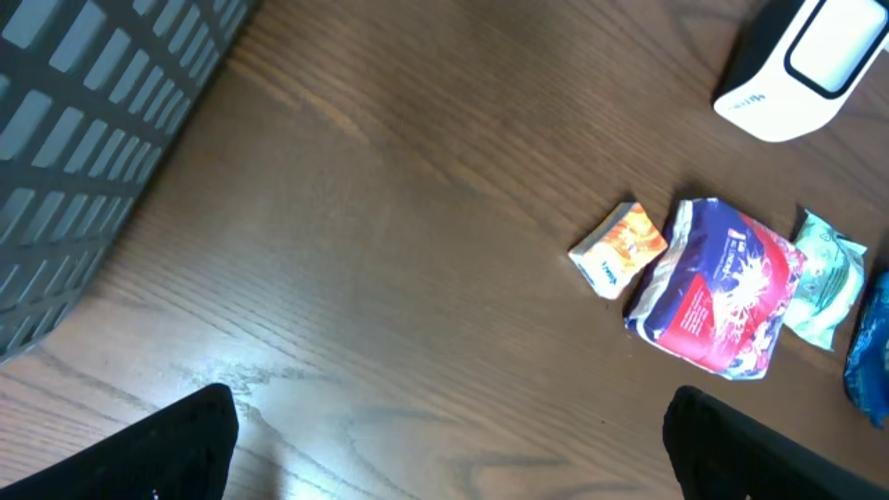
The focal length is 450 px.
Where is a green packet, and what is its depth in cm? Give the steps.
Position in the image: (831, 282)
Endpoints: (799, 335), (840, 235)
Size in pixels = sqrt((840 - 799)^2 + (335 - 235)^2) = 108 px
Actual size: about 10.9 cm
Distance = focal length * actual size / size in pixels = 450 * 10.9 / 108 = 45.4 cm
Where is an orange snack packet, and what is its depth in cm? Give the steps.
Position in the image: (625, 243)
Endpoints: (587, 278), (650, 221)
Size in pixels = sqrt((650 - 587)^2 + (278 - 221)^2) = 85 px
Actual size: about 7.3 cm
Distance = focal length * actual size / size in pixels = 450 * 7.3 / 85 = 38.6 cm
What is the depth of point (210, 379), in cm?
34.4
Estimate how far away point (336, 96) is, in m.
0.359
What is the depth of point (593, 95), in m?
0.409
